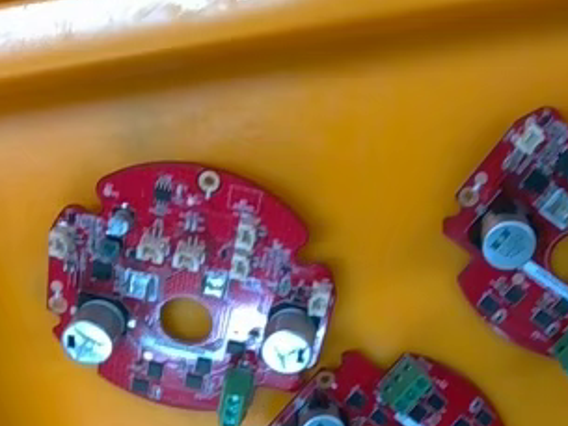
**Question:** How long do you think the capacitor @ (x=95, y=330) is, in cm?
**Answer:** Roughly 2.1cm at its longest.

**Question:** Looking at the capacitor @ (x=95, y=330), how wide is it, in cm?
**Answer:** Approximately 1.4cm.

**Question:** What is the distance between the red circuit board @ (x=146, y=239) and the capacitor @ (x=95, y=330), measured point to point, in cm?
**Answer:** approx 3.2cm

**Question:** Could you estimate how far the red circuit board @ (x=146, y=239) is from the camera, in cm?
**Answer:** It's about 22.4cm away.

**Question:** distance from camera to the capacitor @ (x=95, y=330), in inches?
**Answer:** Approximately 8.8in.

